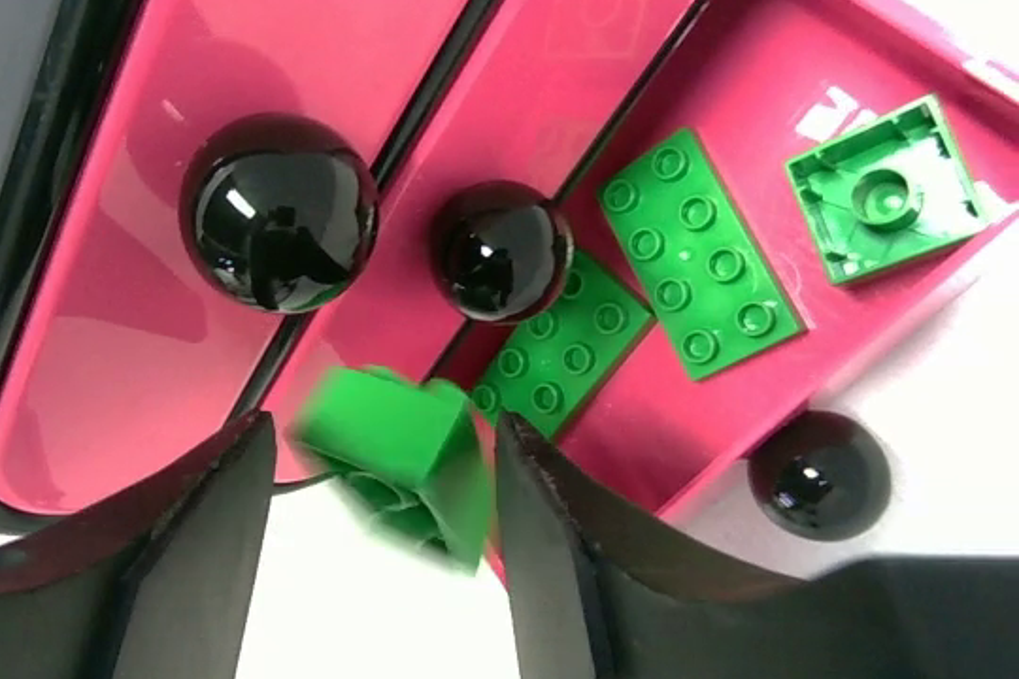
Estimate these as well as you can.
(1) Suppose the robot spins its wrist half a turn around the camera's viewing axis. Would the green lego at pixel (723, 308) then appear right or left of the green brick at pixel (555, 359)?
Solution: Left.
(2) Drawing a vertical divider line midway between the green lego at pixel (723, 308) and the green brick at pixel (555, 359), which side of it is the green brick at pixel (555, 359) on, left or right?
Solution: Left.
